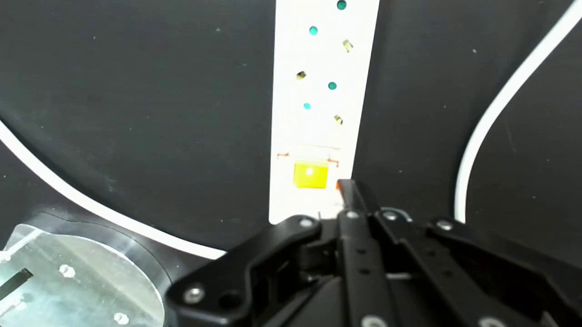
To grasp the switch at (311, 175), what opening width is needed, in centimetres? 2.0
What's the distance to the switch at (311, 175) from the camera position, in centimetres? 20.4
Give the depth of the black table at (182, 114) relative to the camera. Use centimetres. 24.2
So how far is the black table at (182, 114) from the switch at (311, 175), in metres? 0.109
